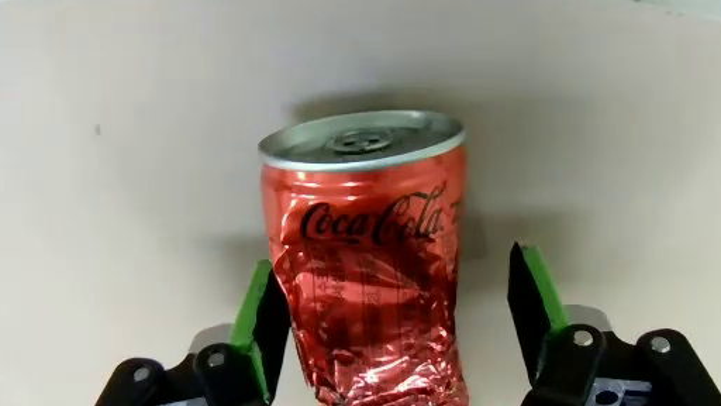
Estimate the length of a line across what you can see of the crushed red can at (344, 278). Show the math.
True span ≈ 4.1 cm
Opposite edges: (278, 280), (456, 277)
Apparent span = √((456 − 278)² + (280 − 277)²) = 178 px
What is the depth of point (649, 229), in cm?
15.7
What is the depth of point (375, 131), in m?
0.121
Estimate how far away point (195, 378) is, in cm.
9.8
